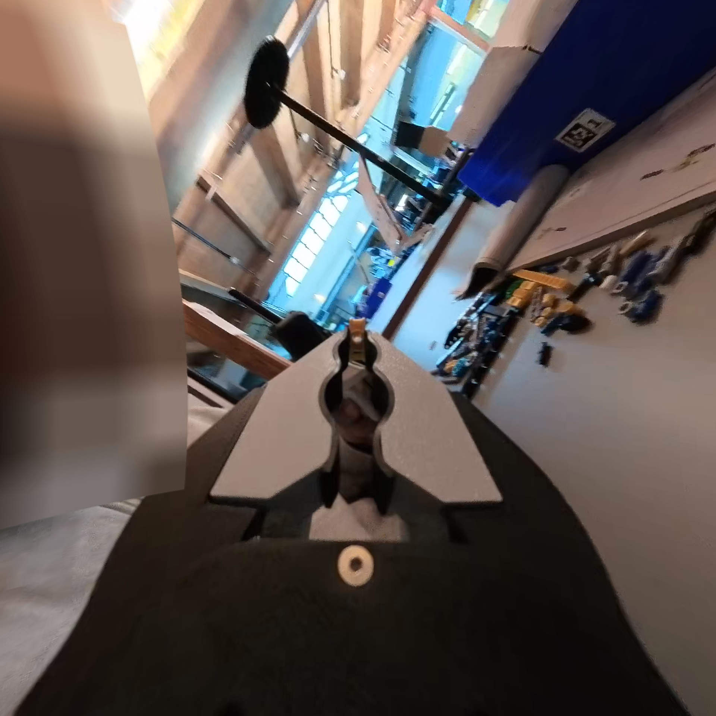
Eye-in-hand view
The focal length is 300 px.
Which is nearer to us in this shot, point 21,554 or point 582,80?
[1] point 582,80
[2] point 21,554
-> 2
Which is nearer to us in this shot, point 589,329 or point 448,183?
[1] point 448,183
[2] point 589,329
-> 2
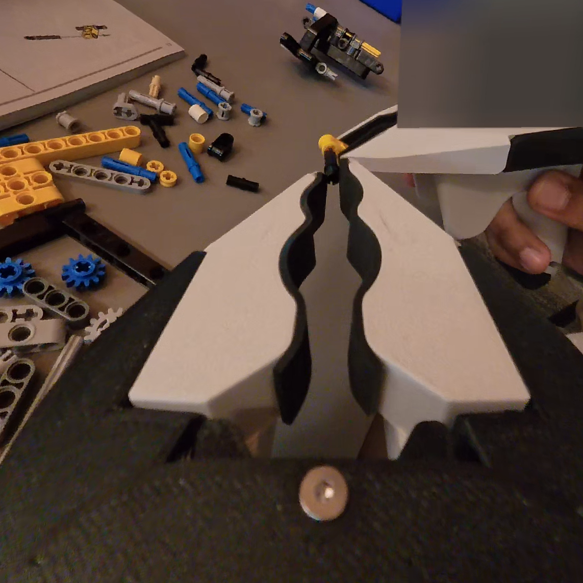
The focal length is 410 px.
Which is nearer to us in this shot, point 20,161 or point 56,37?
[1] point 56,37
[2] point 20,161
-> 2
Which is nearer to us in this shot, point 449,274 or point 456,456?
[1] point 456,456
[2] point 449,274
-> 1
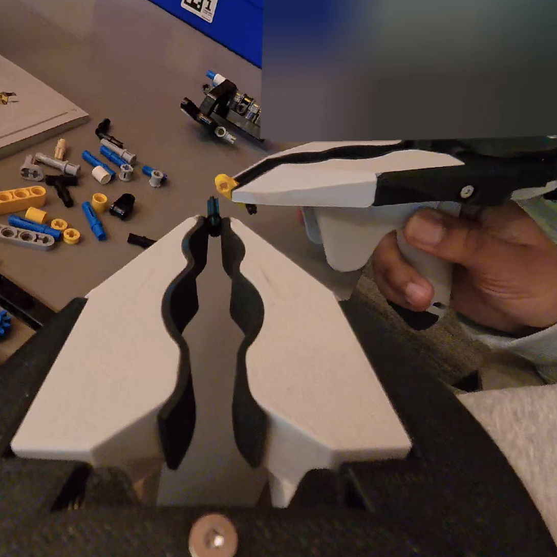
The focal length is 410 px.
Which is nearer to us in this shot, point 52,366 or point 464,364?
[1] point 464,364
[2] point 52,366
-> 2
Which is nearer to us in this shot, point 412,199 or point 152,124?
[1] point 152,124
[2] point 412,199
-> 2
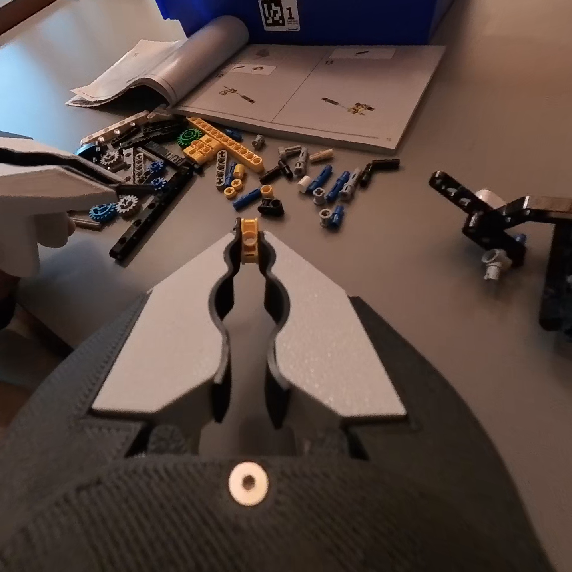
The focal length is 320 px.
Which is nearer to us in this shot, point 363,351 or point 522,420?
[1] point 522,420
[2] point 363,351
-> 2
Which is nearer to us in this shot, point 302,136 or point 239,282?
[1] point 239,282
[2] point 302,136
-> 1
